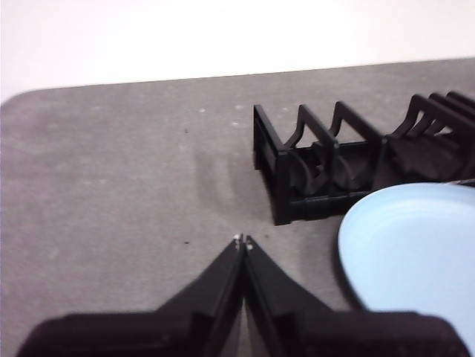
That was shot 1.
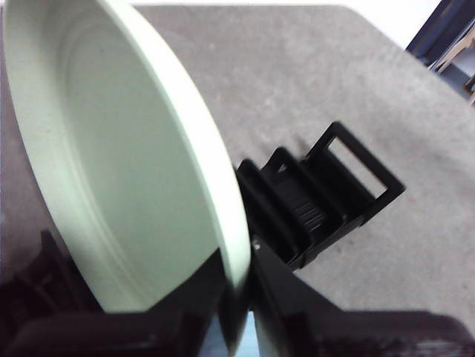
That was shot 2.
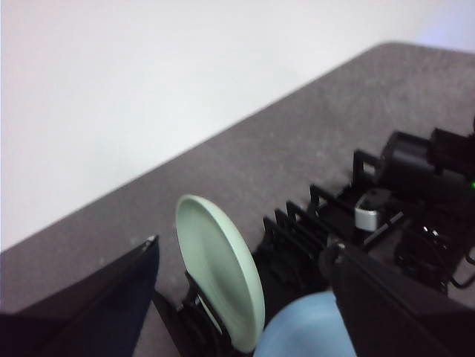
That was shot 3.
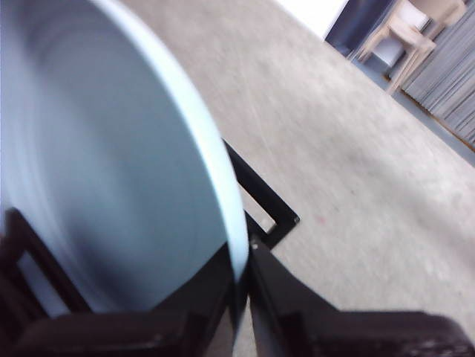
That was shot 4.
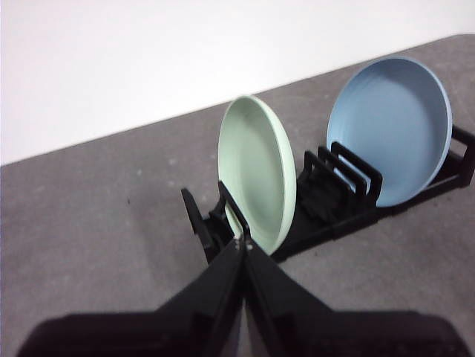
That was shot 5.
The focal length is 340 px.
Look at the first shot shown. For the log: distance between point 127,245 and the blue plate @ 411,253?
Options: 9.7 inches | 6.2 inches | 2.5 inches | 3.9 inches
9.7 inches
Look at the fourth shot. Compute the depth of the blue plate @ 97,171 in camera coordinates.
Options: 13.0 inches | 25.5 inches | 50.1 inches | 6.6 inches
6.6 inches
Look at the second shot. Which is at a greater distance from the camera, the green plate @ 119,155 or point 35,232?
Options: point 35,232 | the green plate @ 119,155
point 35,232
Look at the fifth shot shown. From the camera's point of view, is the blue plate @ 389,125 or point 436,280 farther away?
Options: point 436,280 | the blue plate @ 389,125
the blue plate @ 389,125
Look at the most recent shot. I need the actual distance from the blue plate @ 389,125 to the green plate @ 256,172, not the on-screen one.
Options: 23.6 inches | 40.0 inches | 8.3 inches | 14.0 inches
8.3 inches
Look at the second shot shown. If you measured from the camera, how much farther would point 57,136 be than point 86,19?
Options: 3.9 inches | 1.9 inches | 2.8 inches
2.8 inches
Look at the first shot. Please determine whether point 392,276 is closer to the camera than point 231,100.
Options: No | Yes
Yes
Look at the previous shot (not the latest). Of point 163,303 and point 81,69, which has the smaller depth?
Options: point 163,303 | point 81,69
point 163,303
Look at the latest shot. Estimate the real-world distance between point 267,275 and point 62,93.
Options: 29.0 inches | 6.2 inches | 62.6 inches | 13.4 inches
29.0 inches
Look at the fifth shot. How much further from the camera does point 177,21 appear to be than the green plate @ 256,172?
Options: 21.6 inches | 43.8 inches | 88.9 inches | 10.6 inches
10.6 inches
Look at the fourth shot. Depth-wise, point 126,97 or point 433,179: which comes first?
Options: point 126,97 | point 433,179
point 126,97
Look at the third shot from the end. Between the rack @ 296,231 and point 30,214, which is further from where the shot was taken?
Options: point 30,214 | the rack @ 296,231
point 30,214
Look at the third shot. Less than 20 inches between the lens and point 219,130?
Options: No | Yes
No
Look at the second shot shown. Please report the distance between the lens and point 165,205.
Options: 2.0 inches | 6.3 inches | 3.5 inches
6.3 inches
